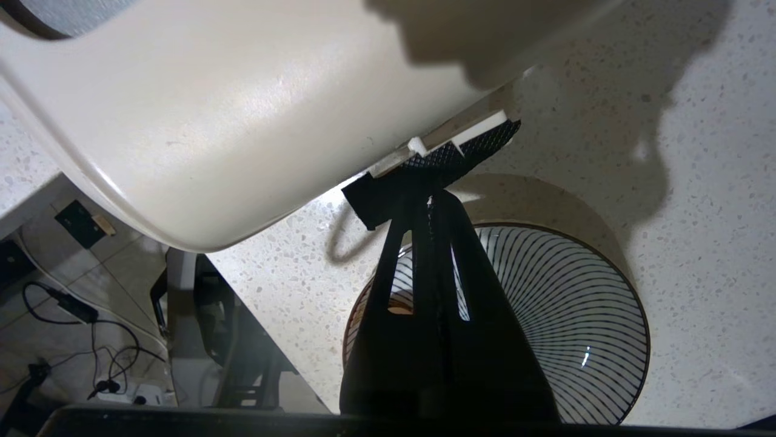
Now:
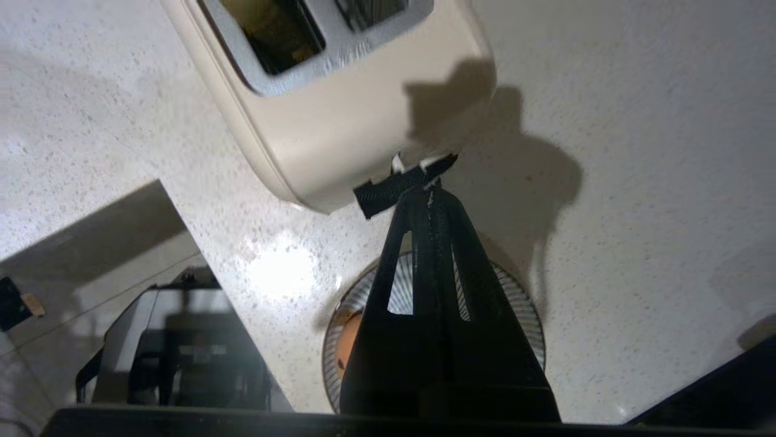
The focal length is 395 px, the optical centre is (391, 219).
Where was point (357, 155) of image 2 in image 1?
[302, 165]
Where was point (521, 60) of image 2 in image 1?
out of view
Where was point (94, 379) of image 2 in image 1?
[165, 296]
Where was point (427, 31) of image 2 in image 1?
out of view
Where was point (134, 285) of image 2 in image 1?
hidden
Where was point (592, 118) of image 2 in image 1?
out of view
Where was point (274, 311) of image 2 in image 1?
[283, 295]
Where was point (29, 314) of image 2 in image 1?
[103, 233]
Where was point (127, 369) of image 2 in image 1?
[191, 287]
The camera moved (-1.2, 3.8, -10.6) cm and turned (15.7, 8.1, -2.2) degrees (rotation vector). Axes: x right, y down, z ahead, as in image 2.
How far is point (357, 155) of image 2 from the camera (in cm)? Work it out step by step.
Same point in image 1: (302, 165)
Lens distortion: small
Corrected for the turn = (302, 165) rotated by (-15.7, -8.1, 2.2) degrees = (241, 269)
Shift in x = 241 - 357 = -116 px
Pixels from centre = 241 - 391 = -150 px
Depth = (focal length × move right - pixels from centre × move ahead) / shift = (395 × (-1.2) - (-150) × (-10.6)) / (-116) = (-474 - 1590) / (-116) = -2064 / (-116) = 17.8 cm
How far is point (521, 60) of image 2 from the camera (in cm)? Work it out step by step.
Same point in image 1: out of view, so can't triangulate
Estimated depth ≈ 34.7 cm
